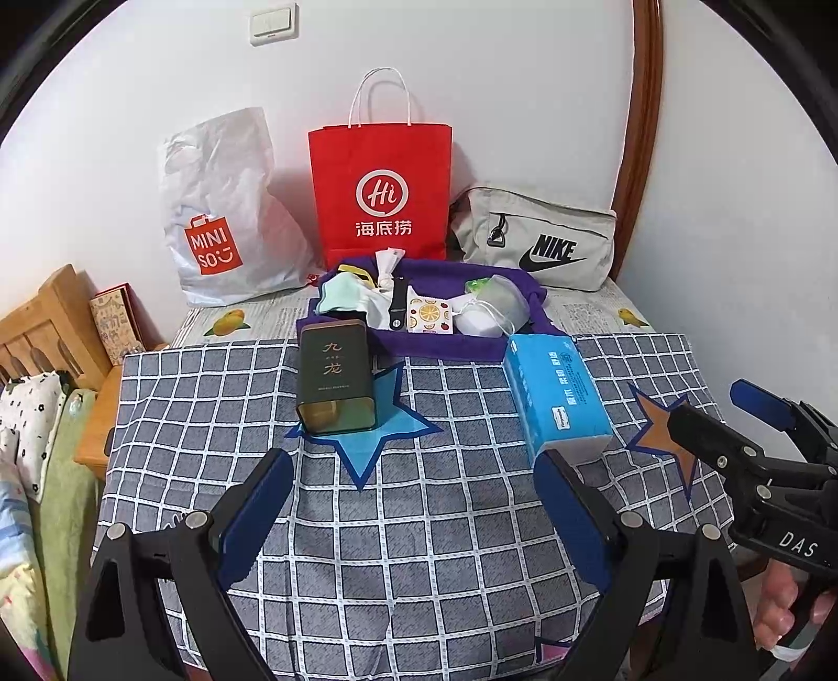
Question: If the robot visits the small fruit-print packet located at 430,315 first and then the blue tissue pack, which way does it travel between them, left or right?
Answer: right

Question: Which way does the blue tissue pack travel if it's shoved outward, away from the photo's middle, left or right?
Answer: right

